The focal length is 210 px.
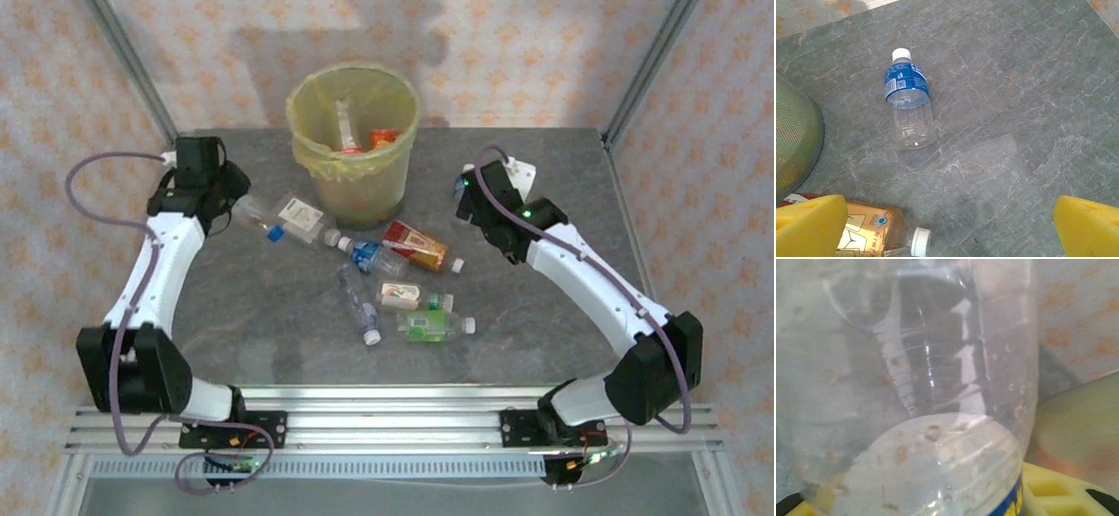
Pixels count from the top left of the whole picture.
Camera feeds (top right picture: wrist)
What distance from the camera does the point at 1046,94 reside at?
0.34m

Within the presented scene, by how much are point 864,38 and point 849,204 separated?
315 millimetres

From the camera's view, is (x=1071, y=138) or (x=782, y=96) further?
(x=1071, y=138)

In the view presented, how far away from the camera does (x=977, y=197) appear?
29.2 centimetres

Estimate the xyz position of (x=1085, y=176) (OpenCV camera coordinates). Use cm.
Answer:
(19.0, 7.0, 29.1)

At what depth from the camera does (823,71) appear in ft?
1.28

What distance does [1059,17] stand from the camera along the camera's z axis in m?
0.39

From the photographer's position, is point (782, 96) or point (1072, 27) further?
point (1072, 27)

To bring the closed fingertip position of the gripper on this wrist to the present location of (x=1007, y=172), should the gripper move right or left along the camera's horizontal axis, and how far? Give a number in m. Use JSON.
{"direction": "right", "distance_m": 0.082}

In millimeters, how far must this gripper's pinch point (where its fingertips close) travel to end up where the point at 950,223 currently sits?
213

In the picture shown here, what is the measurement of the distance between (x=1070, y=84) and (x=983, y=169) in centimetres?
20.3

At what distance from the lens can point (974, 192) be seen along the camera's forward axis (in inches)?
11.61

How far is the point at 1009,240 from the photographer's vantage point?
0.27 m

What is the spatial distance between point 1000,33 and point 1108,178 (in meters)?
0.30

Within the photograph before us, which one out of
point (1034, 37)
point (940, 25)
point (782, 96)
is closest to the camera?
point (782, 96)

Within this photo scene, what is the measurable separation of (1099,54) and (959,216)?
14.03 inches

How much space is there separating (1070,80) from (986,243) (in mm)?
285

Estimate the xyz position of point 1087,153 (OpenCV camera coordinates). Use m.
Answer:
(0.201, 0.038, 0.302)

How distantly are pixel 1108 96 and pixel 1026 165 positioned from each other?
0.587ft

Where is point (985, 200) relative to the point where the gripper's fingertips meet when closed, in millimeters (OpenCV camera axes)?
(49, 67, 197)

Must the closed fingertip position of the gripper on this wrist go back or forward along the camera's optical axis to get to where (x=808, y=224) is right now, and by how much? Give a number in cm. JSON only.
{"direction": "back", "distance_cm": 2.4}

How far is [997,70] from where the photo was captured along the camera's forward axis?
36.2 cm

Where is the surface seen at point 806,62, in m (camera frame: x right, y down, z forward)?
(-0.277, -0.124, 0.400)

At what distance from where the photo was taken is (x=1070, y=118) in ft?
1.06

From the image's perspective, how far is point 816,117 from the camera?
0.34 m

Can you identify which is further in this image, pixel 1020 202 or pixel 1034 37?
pixel 1034 37

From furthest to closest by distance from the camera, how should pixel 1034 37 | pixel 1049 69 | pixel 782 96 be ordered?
pixel 1034 37, pixel 1049 69, pixel 782 96
